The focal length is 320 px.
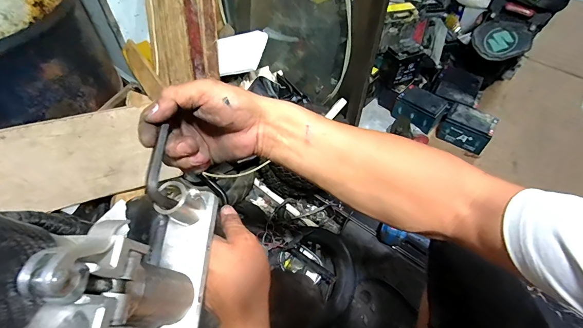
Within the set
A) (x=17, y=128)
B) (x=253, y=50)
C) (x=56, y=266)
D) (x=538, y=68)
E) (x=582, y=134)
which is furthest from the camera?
(x=538, y=68)

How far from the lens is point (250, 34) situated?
40.93 inches

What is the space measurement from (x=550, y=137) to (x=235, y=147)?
1.23 metres

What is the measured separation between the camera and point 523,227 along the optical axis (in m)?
0.27

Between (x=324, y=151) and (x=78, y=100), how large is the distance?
795mm

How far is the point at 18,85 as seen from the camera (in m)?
0.72

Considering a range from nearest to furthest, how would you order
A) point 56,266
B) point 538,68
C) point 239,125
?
1. point 56,266
2. point 239,125
3. point 538,68

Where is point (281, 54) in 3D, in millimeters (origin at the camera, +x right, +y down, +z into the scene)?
(-35, -383, 1117)

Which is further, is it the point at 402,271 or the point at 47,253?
the point at 402,271

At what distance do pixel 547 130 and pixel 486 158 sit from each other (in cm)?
26.0

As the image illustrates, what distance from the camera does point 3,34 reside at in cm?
65.1

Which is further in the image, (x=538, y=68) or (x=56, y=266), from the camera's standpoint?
(x=538, y=68)

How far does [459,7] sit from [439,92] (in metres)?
0.69

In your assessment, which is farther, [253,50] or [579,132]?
[579,132]

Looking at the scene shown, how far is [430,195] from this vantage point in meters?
0.34

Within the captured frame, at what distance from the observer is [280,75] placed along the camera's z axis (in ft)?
3.31

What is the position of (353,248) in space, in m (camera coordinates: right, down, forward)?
(0.172, 0.234, 0.887)

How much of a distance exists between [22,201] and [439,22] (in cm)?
137.6

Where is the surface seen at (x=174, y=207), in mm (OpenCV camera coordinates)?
(-113, 42, 310)

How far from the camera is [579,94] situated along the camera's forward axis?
4.254 feet

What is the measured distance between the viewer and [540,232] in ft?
0.86

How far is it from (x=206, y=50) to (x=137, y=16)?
1.039 ft

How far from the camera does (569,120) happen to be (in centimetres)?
114.7
